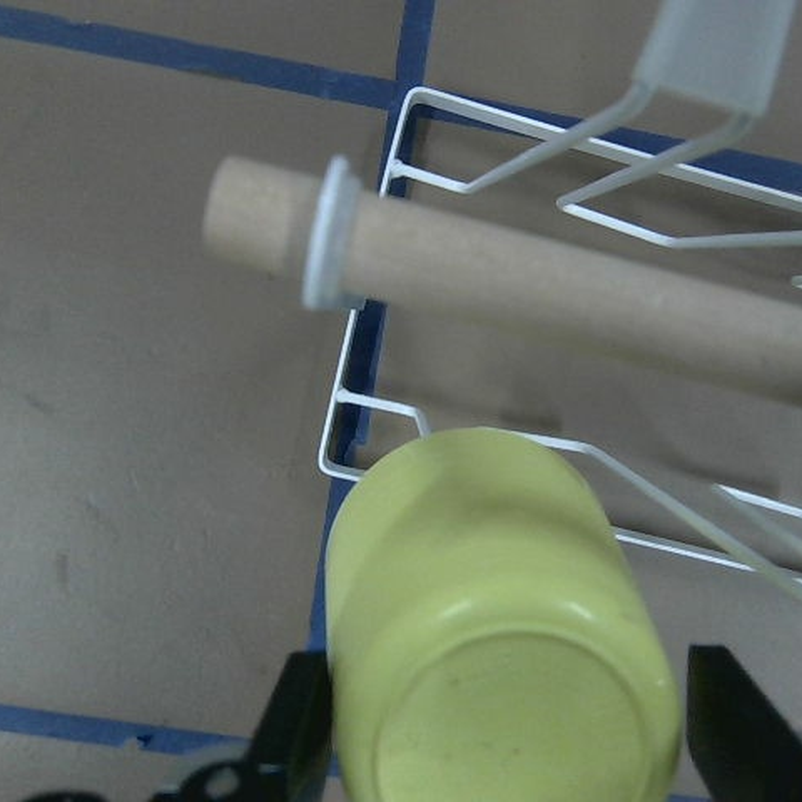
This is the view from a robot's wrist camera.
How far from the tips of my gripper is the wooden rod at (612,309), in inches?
3.6
